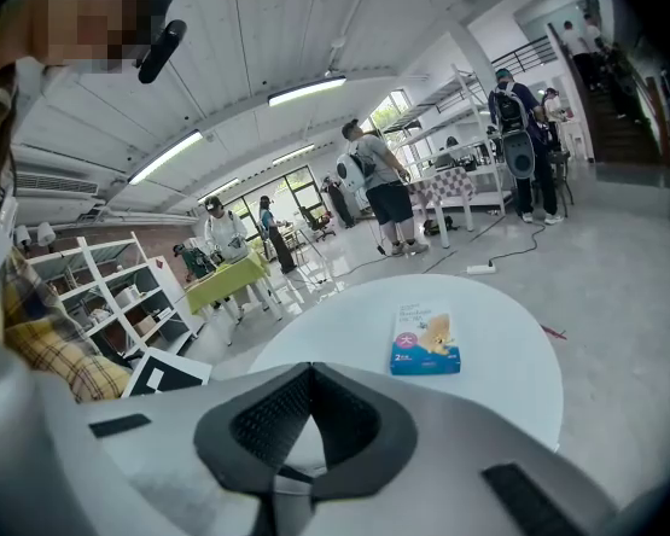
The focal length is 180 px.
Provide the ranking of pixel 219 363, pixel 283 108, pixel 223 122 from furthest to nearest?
pixel 283 108 > pixel 223 122 > pixel 219 363

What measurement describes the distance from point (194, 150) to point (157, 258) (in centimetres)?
193.5

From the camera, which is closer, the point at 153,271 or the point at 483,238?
the point at 483,238

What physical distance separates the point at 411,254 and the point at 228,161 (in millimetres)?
4060

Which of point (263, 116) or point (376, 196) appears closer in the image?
point (376, 196)

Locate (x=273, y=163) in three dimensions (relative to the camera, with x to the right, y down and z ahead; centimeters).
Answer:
(-148.3, -262.0, 403.8)

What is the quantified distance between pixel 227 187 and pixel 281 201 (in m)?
1.461

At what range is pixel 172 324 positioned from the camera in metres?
2.119

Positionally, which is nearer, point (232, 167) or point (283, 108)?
point (283, 108)

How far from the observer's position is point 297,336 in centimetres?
37.2

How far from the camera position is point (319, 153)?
15.255 feet

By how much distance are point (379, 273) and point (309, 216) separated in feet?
11.082

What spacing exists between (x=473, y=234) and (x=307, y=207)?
4015mm

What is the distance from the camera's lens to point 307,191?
475.1 centimetres

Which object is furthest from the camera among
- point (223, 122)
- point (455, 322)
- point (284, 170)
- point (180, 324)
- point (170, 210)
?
point (284, 170)

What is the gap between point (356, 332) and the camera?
325mm

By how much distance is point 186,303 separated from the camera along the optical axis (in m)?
2.471

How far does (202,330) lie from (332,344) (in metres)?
3.199

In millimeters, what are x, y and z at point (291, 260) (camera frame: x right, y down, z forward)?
(-871, -158, 3593)

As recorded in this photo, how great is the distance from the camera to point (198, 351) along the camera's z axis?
185.3cm

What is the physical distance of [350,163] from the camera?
1744 mm

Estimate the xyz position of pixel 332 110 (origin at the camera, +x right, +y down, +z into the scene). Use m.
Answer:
(0.026, -3.457, 3.320)

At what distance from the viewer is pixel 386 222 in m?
2.108
